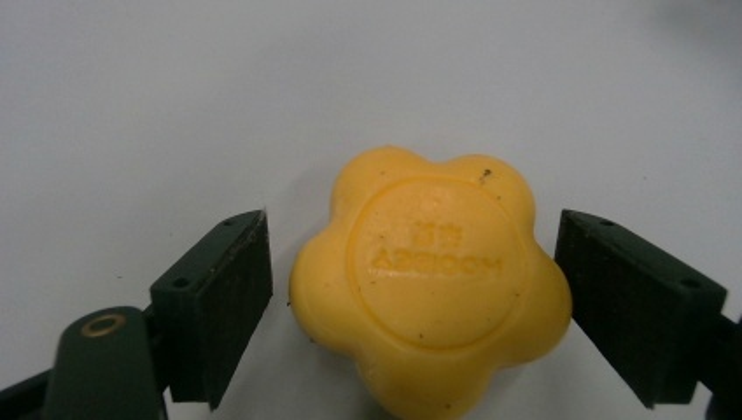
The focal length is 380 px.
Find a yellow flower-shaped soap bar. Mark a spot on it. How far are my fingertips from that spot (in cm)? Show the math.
Where the fingertips would meet: pixel (403, 235), depth ≈ 11.4 cm
Yellow flower-shaped soap bar: pixel (433, 282), depth ≈ 8.0 cm
Forward = object depth − fingertip depth = 8.0 − 11.4 = -3.4 cm
Right of the fingertips ≈ 0.3 cm
Down from the fingertips ≈ 0.8 cm
Distance = √(forward² + right² + down²) = √((-3.4)² + 0.3² + 0.8²) = 3.5 cm
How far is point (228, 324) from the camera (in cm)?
7.3
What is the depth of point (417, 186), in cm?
8.7
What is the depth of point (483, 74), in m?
0.142
